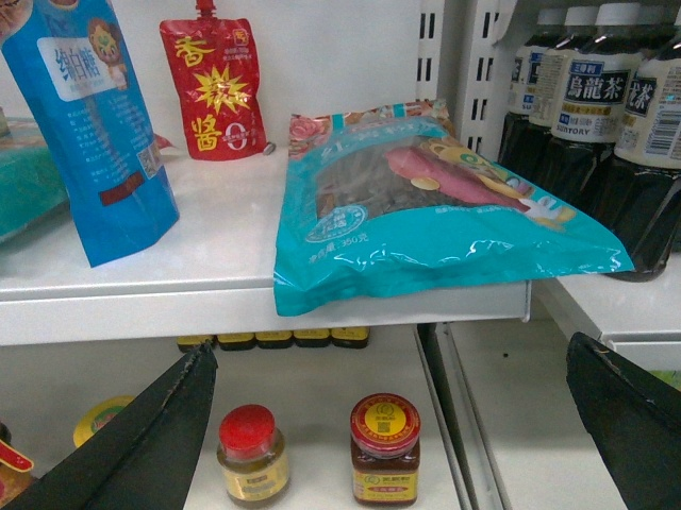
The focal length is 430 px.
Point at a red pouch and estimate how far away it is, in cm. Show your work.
Location: (211, 53)
Edge pixels: (177, 89), (259, 69)
Apparent size = √((259 − 177)² + (89 − 69)²) = 84 px
True size ≈ 9.5 cm
Distance from the camera = focal length × true size / apparent size = 430 × 9.5 / 84 = 48.6 cm
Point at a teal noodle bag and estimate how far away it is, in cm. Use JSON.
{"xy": [65, 52], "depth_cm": 25.2}
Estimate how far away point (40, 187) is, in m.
0.339
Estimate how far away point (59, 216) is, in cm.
37.5
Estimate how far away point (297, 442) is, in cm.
53.1
